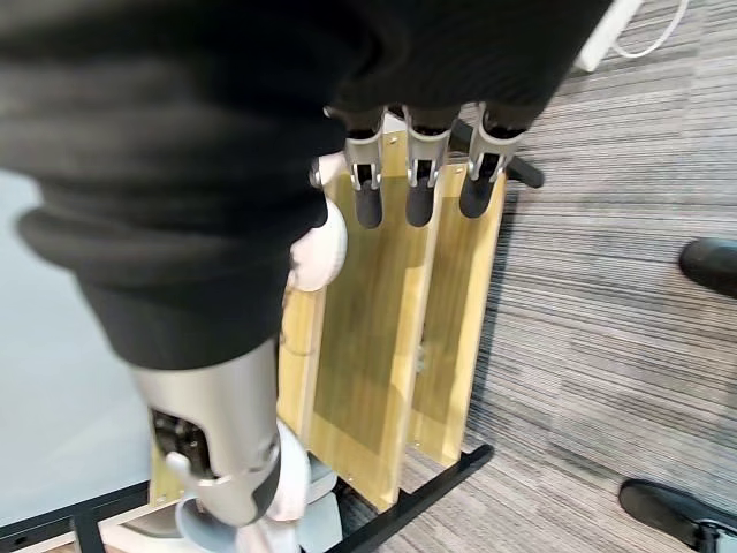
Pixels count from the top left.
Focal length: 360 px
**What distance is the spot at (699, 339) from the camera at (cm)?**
The depth of the spot at (699, 339) is 49.9 centimeters.

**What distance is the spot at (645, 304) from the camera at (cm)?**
The depth of the spot at (645, 304) is 54.2 centimeters.

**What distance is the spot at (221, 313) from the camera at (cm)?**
The depth of the spot at (221, 313) is 5.5 centimeters.

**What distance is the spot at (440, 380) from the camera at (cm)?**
The depth of the spot at (440, 380) is 67.3 centimeters.

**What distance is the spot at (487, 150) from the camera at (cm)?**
The depth of the spot at (487, 150) is 12.8 centimeters.

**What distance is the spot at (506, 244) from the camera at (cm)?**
The depth of the spot at (506, 244) is 69.3 centimeters.

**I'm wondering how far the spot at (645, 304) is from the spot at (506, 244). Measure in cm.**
The straight-line distance between the spot at (506, 244) and the spot at (645, 304) is 23.5 centimeters.

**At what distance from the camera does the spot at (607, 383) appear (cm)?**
The camera is separated from the spot at (607, 383) by 57.7 centimeters.

